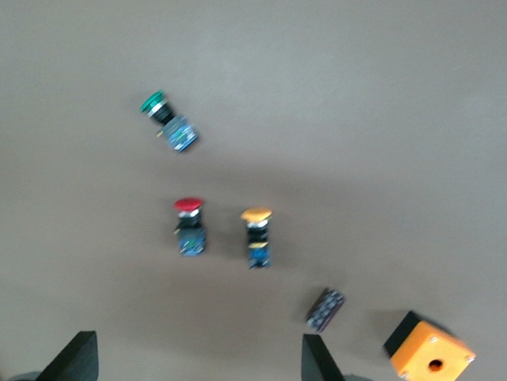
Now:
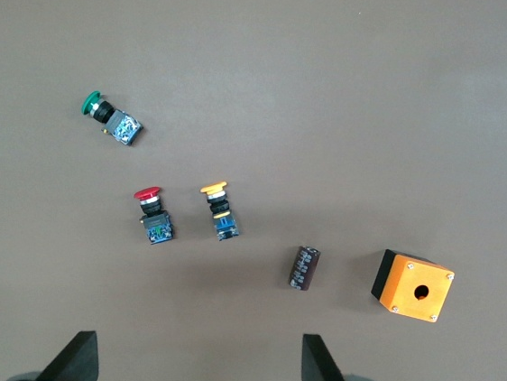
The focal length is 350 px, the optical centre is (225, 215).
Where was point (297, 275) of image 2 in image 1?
[316, 317]
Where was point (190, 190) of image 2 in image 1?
[232, 209]
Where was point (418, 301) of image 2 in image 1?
[430, 372]
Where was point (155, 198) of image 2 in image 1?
[196, 211]
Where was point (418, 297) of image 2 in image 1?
[431, 369]
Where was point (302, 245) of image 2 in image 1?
[329, 287]
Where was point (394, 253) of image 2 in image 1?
[418, 318]
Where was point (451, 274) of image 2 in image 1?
[471, 356]
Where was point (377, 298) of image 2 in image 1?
[389, 354]
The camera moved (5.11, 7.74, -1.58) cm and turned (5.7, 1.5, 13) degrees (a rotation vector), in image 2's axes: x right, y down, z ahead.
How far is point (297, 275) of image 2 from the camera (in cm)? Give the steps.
Match in image 1: (316, 317)
Lens distortion: small
Corrected for the turn = (316, 317) rotated by (-5.7, -1.5, -13) degrees = (334, 332)
Shift in y = 332 - 275 = 57 px
Pixels from centre = 332 - 215 = 117 px
Depth = (focal length * move down - pixels from centre * move ahead) / shift = (350 * 7.74 - 117 * (-1.58)) / 57 = (2709 - (-184.86)) / 57 = 2893.86 / 57 = 50.8 cm
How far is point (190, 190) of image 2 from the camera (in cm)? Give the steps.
Match in image 1: (232, 209)
Lens distortion: small
Corrected for the turn = (232, 209) rotated by (-5.7, -1.5, -13) degrees = (225, 243)
Shift in y = 243 - 190 = 53 px
Pixels from centre = 243 - 215 = 28 px
Depth = (focal length * move down - pixels from centre * move ahead) / shift = (350 * 7.74 - 28 * (-1.58)) / 53 = (2709 - (-44.24)) / 53 = 2753.24 / 53 = 51.9 cm
